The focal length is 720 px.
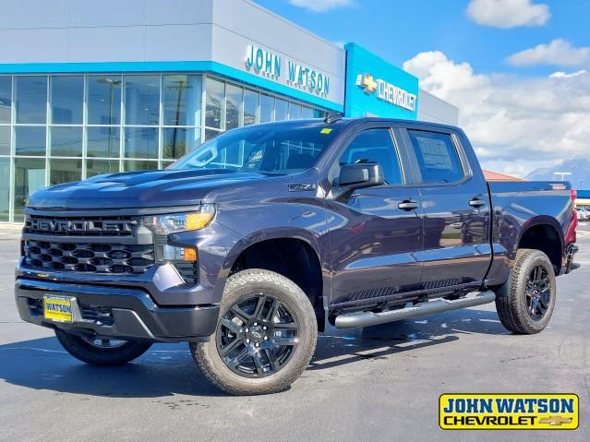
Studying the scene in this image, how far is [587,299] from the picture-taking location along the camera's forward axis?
10.3 meters

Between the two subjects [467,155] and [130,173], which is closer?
[130,173]

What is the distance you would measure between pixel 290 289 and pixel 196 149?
7.19 ft

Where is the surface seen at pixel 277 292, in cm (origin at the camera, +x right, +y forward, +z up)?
(-12, 486, -48)

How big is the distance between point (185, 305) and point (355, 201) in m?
1.66

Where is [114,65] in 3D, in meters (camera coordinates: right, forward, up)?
(-6.72, 27.08, 5.79)

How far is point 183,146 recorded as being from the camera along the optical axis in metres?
27.2

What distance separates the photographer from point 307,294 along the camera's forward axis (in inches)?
213

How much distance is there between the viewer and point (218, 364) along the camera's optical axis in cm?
471

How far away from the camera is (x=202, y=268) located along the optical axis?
450 cm

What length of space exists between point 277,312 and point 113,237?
121 centimetres

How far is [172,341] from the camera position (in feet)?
15.1

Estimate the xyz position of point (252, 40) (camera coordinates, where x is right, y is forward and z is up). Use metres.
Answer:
(-1.69, 28.84, 7.20)

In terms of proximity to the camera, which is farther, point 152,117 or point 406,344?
point 152,117

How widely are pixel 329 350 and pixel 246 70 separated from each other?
913 inches

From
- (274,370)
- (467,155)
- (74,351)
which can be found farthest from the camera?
(467,155)

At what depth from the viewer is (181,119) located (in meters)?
27.1

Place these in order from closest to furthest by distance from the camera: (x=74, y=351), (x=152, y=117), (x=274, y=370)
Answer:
(x=274, y=370) < (x=74, y=351) < (x=152, y=117)

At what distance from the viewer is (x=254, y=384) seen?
4836 mm

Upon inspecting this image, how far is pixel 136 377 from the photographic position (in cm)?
549

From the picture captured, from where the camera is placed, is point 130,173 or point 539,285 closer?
point 130,173

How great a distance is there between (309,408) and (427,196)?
229 cm

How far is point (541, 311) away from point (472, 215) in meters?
1.74
